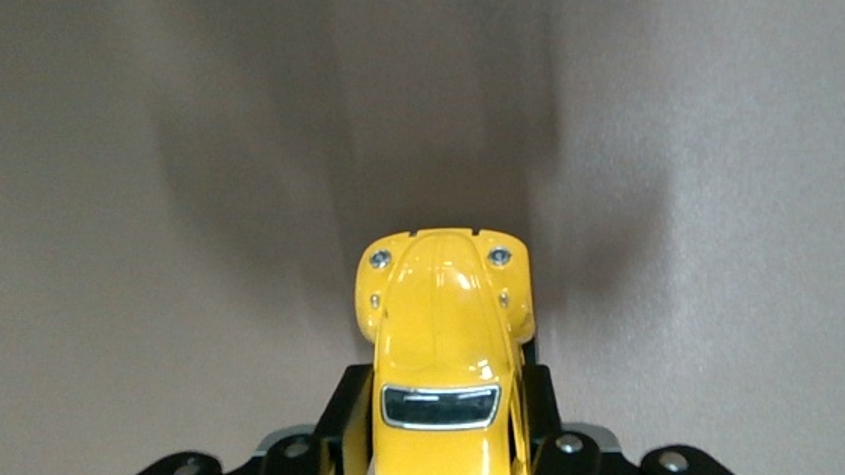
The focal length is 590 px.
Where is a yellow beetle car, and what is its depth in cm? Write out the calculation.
Position in the image: (445, 309)
Edge pixels: (374, 384), (520, 384)
Apparent size = 520 − 374 = 146 px
Real size ≈ 3.5 cm
Depth = focal length × real size / apparent size = 590 × 3.5 / 146 = 14.1 cm
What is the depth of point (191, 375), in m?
0.183
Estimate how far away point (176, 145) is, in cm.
16.7
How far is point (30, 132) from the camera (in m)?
0.171
